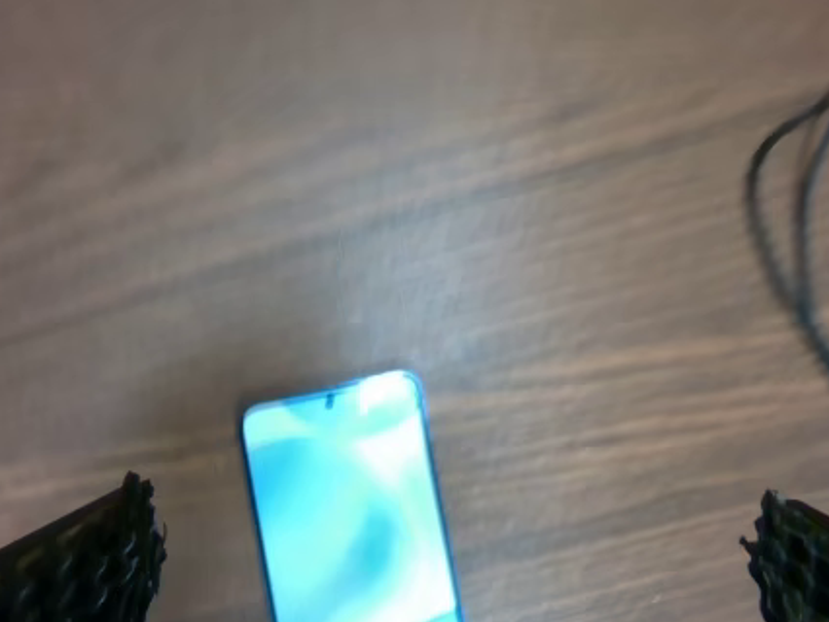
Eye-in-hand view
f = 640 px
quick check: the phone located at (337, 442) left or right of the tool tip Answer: Should be left.
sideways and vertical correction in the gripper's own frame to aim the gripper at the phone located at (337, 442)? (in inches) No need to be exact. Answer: You'd move 2 inches to the left and 4 inches down.
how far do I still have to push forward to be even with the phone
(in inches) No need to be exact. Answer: Still 6 inches.
